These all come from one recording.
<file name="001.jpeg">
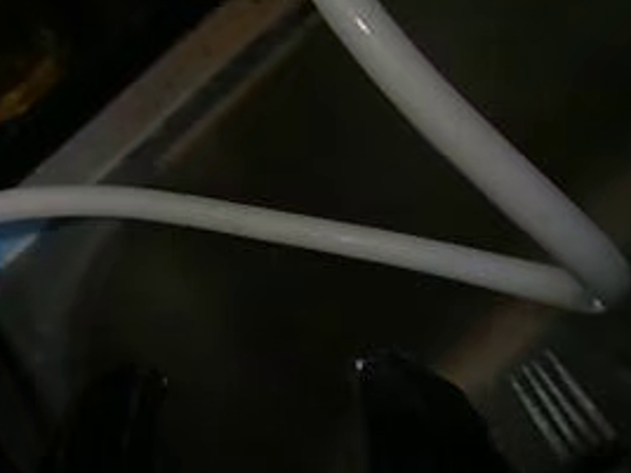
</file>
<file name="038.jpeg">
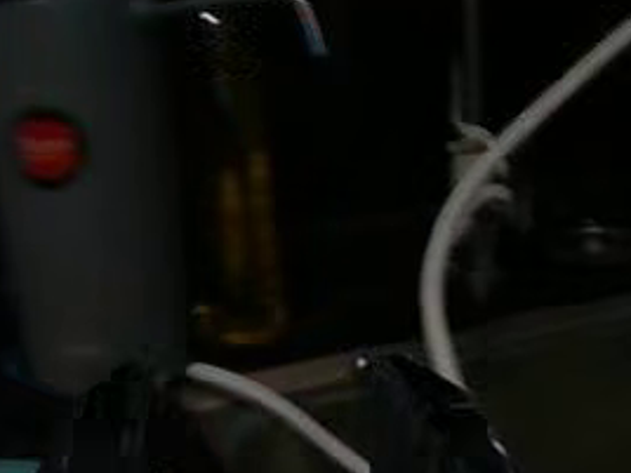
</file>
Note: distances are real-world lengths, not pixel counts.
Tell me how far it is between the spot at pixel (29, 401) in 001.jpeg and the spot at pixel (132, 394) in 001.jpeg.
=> Straight line: 18 centimeters.
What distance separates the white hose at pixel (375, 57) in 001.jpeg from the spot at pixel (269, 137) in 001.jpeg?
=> About 14 centimeters apart.
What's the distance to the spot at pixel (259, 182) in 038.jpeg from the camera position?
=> That's 60 centimeters.
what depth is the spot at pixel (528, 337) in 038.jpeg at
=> Roughly 66 centimeters from the viewpoint.
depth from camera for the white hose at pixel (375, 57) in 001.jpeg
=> Maybe 16 centimeters.
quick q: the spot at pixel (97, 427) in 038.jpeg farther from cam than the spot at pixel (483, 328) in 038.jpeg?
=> No
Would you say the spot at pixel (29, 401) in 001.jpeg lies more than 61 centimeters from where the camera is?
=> No
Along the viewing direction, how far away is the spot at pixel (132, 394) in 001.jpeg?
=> It's about 10 centimeters away.
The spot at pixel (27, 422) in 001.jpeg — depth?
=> It's about 26 centimeters away.
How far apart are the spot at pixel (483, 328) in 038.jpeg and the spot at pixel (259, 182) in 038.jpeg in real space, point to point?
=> About 18 centimeters, straight-line.
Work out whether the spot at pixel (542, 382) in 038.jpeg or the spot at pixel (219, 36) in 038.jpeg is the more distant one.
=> It would be the spot at pixel (542, 382) in 038.jpeg.
